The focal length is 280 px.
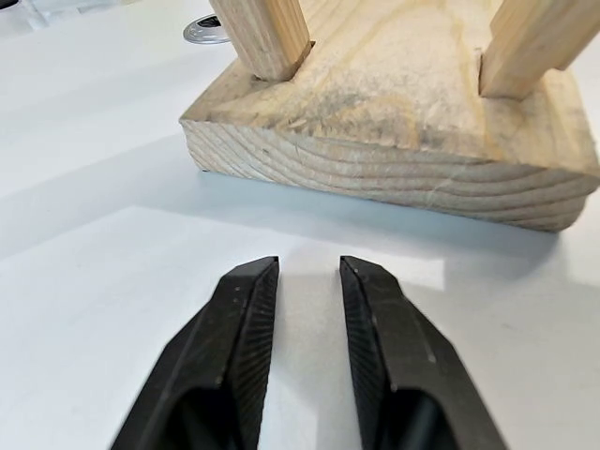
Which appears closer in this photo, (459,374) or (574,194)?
(459,374)

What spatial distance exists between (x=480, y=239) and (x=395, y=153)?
4.5 centimetres

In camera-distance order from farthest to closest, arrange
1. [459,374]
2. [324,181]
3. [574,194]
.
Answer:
[324,181] → [574,194] → [459,374]

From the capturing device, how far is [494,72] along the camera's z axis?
0.326 ft

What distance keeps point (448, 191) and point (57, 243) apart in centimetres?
16.2

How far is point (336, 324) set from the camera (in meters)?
0.093

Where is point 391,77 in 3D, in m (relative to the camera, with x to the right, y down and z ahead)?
(0.036, -0.071, 0.121)

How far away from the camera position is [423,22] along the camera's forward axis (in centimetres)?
14.8

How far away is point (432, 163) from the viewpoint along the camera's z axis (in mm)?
97

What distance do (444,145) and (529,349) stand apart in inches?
2.67

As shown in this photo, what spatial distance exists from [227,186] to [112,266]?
0.059 m

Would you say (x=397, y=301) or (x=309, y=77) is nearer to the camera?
(x=397, y=301)

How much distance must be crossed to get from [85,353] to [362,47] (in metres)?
0.173

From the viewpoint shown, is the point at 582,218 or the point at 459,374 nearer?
the point at 459,374

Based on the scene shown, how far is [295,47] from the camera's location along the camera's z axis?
0.128 metres

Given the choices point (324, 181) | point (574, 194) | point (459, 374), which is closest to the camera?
point (459, 374)

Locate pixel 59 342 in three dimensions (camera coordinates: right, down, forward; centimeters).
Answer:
(-8.5, 3.4, 9.8)

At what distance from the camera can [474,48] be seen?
0.127 m

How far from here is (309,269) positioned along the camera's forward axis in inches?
4.20

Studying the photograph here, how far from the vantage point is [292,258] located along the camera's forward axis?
0.110 meters

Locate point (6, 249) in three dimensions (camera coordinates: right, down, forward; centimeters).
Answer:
(-13.1, 0.2, 12.2)

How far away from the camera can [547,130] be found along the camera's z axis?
3.70 inches

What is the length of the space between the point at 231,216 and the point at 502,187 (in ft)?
0.340
